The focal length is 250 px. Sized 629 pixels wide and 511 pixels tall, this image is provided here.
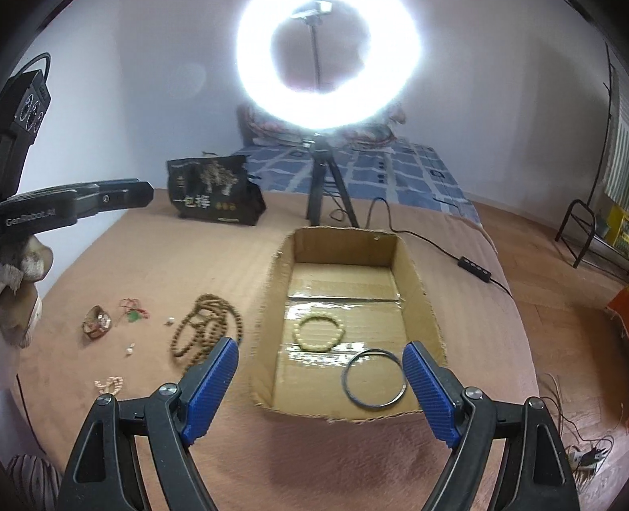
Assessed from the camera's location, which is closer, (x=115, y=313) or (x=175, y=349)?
(x=175, y=349)

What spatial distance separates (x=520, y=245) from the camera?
107.1 centimetres

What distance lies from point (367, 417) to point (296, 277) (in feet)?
0.726

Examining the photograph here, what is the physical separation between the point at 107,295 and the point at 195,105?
80.1cm

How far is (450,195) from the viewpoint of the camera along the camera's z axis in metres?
0.700

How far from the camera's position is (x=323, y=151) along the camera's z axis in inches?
14.67

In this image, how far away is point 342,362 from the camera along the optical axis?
0.837 ft

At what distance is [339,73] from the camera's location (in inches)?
10.97

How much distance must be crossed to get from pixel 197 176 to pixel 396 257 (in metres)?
0.434

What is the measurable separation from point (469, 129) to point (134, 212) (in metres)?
1.778

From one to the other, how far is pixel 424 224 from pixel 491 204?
1.433 meters

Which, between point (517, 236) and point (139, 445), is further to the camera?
point (517, 236)

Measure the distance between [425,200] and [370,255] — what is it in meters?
0.380

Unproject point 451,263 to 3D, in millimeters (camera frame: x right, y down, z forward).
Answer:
(252, 11, 405)

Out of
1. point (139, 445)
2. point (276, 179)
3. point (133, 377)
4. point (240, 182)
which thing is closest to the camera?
point (139, 445)

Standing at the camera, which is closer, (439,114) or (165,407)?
(165,407)

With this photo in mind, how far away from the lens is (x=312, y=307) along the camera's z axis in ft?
1.044

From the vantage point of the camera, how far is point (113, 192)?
119mm

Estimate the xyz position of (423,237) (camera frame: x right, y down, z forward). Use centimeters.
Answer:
(21.9, -3.9, 46.5)

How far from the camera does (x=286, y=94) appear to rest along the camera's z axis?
32.6cm

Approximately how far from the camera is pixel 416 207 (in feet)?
1.863

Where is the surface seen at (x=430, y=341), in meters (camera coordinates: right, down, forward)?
(0.121, 0.087, 0.226)

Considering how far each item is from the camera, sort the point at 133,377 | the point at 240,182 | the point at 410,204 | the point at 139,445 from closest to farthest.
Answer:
the point at 139,445 → the point at 133,377 → the point at 240,182 → the point at 410,204
